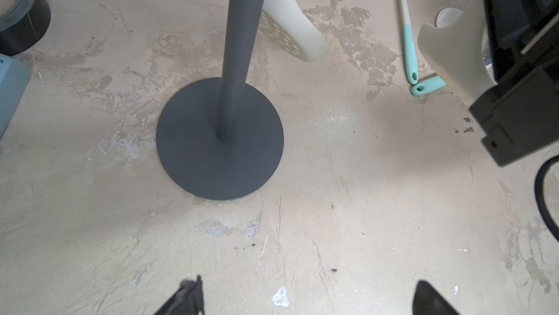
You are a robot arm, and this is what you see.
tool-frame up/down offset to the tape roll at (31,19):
Up by 6.2 cm
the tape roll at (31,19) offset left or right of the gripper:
Left by 26.7 cm
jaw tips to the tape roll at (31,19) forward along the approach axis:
22.4 cm
